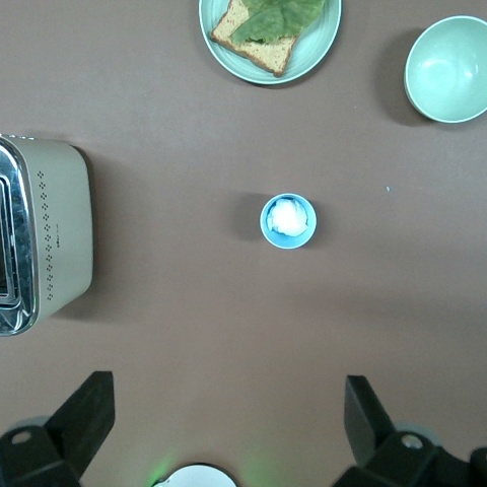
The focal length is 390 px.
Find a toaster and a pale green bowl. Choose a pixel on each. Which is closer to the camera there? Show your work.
Toaster: pixel (18, 190), depth ≈ 45.9 cm
Pale green bowl: pixel (458, 61), depth ≈ 55.9 cm
Compare the depths: 45.9 < 55.9
Closer to the camera: toaster
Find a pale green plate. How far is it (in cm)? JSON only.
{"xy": [314, 45], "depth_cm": 56.4}
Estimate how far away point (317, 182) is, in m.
0.614
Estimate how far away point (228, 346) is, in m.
0.673
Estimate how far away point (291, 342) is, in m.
0.666
